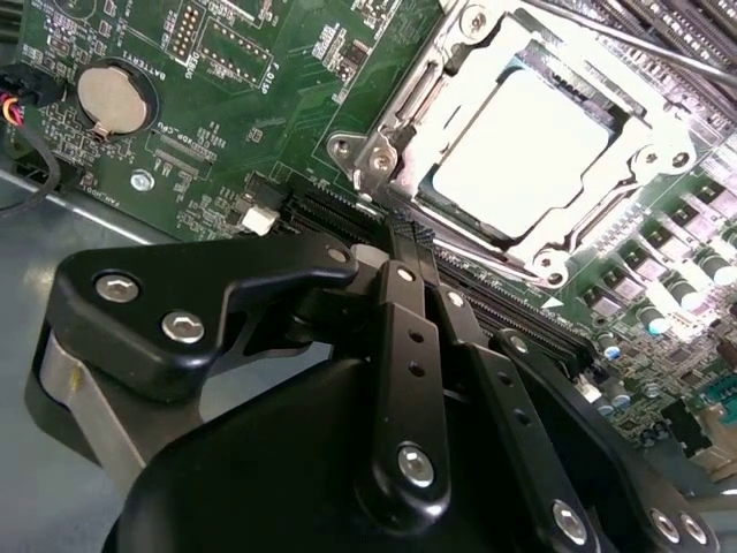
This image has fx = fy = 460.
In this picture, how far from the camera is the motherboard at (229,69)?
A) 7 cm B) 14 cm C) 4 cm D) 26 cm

B) 14 cm

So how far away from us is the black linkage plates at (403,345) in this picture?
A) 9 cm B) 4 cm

A) 9 cm

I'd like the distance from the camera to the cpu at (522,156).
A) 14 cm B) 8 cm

A) 14 cm

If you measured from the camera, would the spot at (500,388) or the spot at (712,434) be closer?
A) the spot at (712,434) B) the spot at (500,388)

B) the spot at (500,388)

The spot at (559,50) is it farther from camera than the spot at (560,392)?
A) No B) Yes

B) Yes

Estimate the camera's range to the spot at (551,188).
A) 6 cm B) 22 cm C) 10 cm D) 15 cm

D) 15 cm

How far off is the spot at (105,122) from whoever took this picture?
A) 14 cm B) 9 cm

A) 14 cm

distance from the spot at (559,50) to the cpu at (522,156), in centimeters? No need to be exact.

3 cm

